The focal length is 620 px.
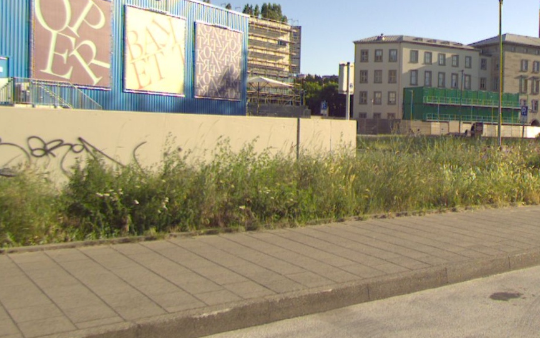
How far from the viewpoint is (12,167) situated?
8318 mm

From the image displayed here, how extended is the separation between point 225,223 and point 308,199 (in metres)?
1.09

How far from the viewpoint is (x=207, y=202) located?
299 inches

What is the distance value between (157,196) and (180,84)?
30.3 metres

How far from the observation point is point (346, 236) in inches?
280

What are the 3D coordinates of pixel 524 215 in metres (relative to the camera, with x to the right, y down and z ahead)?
(3.79, 0.68, 8.85)

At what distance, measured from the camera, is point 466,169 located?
435 inches

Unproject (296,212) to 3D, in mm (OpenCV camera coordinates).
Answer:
(361, 543, 8045)

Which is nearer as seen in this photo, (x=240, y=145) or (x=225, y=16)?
(x=240, y=145)

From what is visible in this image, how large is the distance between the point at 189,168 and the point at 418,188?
11.3 feet

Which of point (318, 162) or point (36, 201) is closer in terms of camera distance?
point (36, 201)

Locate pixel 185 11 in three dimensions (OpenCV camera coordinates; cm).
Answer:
(-483, -893, 3735)

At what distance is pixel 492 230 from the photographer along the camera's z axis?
7636 mm

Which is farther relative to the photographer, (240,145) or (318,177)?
(240,145)

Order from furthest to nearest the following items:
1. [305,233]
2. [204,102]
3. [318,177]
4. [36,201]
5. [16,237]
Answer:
[204,102] → [318,177] → [36,201] → [305,233] → [16,237]

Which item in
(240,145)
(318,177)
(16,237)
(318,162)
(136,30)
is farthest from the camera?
(136,30)

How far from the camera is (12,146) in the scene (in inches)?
327

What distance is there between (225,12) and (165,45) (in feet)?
19.2

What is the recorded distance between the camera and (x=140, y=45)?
114 ft

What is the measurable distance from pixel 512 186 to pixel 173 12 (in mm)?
29234

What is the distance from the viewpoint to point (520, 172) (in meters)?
11.2

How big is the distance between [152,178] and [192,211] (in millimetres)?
1429

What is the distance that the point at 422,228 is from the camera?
767cm
